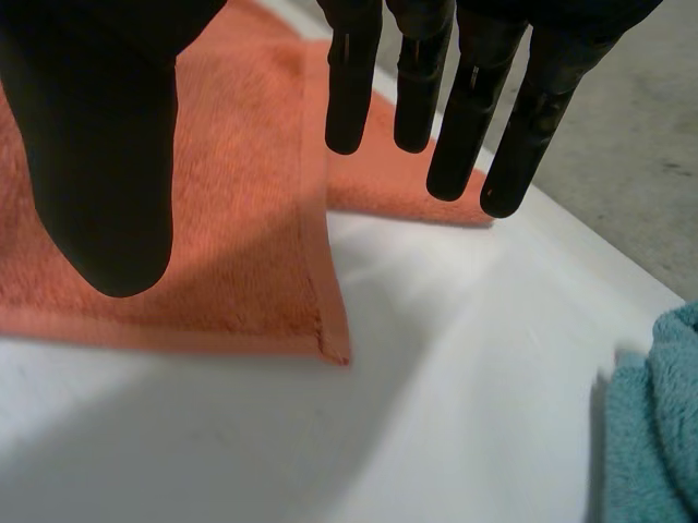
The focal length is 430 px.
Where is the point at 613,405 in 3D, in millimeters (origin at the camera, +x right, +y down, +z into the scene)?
(125, 69, 199)

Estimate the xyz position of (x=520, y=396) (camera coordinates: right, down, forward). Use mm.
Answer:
(82, 65, 200)

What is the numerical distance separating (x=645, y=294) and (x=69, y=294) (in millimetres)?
503

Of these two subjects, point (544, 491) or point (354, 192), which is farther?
point (354, 192)

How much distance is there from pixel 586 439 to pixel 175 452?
0.184 meters

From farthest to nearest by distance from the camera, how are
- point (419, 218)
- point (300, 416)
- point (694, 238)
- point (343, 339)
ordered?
point (694, 238) → point (419, 218) → point (343, 339) → point (300, 416)

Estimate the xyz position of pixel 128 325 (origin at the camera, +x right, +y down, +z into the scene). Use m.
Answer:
(-0.065, 0.020, 0.127)

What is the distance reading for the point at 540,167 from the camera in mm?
559

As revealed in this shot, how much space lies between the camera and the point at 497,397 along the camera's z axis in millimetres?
191

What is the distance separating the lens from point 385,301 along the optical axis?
20.1 cm

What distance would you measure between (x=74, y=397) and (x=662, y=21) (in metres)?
0.610

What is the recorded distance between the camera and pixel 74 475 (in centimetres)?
9.9

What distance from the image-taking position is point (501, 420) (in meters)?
0.182

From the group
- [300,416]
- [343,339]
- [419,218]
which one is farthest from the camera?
[419,218]

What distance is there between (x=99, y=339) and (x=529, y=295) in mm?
250

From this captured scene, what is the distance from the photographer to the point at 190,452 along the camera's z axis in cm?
11.4

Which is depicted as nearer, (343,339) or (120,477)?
(120,477)

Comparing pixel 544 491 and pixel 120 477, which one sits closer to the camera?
pixel 120 477

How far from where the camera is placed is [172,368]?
0.416ft

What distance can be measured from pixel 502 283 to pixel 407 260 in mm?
78

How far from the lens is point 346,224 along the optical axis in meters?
0.231

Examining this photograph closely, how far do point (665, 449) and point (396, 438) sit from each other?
10.7 cm

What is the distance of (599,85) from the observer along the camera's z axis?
501 mm
